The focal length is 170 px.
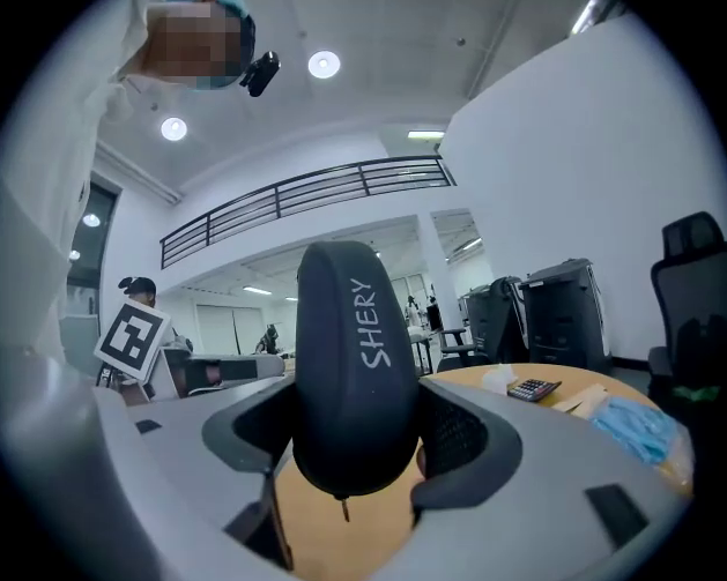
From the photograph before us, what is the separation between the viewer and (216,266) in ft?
7.218

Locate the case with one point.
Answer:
(349, 366)

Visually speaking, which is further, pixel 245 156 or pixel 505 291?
pixel 245 156

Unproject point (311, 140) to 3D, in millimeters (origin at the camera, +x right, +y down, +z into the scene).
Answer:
(-1002, -2923, 2700)

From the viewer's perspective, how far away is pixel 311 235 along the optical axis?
2271mm

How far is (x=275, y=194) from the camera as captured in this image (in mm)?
2473

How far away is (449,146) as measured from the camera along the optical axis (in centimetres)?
218.9

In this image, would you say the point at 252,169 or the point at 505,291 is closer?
the point at 505,291

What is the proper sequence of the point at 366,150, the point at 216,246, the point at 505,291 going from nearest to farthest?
1. the point at 505,291
2. the point at 216,246
3. the point at 366,150

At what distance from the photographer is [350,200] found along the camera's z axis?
2.328 meters

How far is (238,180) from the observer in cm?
250.6

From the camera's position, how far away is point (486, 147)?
5.089 feet

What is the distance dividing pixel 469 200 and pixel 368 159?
186.9 centimetres

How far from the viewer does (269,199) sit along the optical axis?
8.128ft

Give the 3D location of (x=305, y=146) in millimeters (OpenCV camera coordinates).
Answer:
(-1095, -2762, 2683)

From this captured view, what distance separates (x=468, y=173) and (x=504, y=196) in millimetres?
739

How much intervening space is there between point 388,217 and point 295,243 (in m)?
1.355

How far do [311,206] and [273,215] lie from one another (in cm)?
63.7
